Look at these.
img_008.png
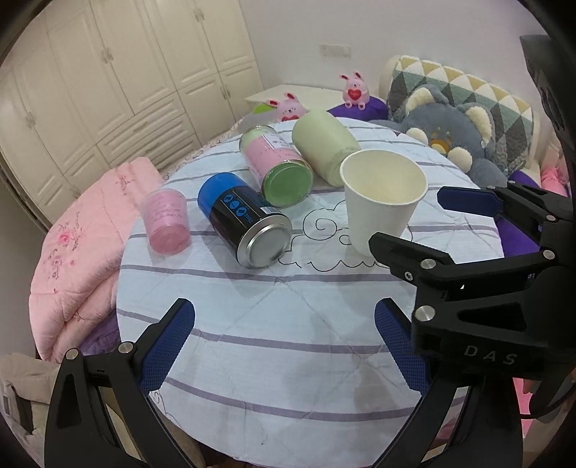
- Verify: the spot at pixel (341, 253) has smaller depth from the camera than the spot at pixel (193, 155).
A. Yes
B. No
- A. Yes
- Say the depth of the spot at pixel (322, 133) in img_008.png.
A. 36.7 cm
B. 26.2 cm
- B. 26.2 cm
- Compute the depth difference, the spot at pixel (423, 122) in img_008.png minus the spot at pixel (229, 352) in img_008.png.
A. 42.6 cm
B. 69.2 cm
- A. 42.6 cm
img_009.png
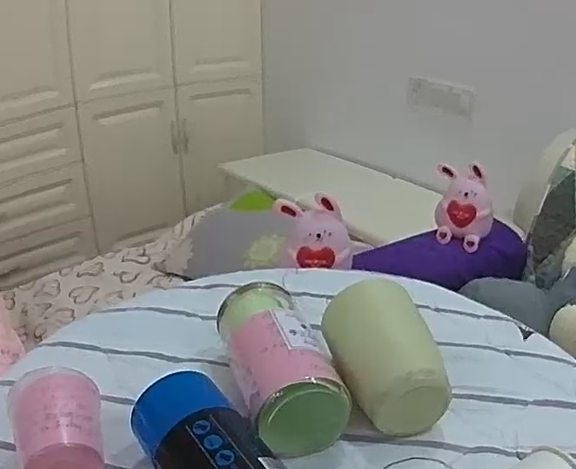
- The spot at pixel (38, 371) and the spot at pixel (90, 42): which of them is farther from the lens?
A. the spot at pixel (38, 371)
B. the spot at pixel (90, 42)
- B. the spot at pixel (90, 42)
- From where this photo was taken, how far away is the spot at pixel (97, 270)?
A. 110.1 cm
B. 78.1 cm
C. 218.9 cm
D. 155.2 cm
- D. 155.2 cm
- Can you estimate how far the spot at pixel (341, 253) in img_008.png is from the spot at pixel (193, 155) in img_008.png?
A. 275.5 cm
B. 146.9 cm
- B. 146.9 cm
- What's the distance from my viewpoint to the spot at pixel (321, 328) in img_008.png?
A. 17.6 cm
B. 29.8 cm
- A. 17.6 cm
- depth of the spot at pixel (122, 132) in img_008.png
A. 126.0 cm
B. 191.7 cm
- A. 126.0 cm
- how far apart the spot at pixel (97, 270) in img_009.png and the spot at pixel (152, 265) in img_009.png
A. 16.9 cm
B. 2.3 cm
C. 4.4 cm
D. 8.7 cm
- A. 16.9 cm
